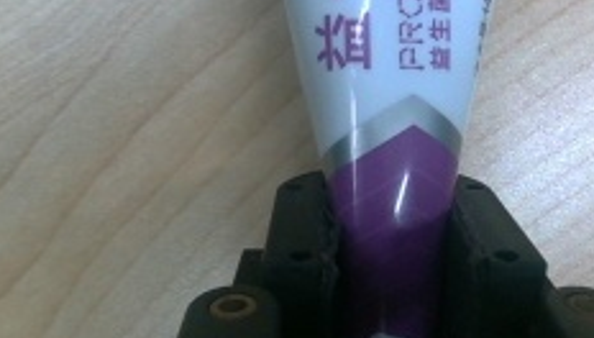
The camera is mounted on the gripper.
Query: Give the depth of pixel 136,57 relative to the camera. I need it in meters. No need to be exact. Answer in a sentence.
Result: From where the picture was taken, pixel 136,57 is about 0.11 meters away.
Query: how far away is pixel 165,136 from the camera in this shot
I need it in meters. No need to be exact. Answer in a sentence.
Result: Along the camera's viewing axis, pixel 165,136 is 0.11 meters out.
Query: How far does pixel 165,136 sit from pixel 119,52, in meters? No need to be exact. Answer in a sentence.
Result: Measured point to point, pixel 119,52 and pixel 165,136 are 0.02 meters apart.
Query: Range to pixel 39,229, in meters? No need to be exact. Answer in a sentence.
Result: In camera coordinates, pixel 39,229 has a depth of 0.12 meters.
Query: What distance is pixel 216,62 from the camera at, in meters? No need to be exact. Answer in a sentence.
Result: The range from the camera to pixel 216,62 is 0.11 meters.
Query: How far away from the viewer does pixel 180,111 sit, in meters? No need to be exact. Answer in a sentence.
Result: Pixel 180,111 appears at a camera distance of 0.11 meters.
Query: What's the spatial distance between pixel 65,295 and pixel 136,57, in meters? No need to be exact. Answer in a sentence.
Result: A straight line from pixel 65,295 to pixel 136,57 would be 0.05 meters long.
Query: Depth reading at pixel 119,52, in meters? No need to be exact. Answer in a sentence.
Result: The camera is separated from pixel 119,52 by 0.11 meters.
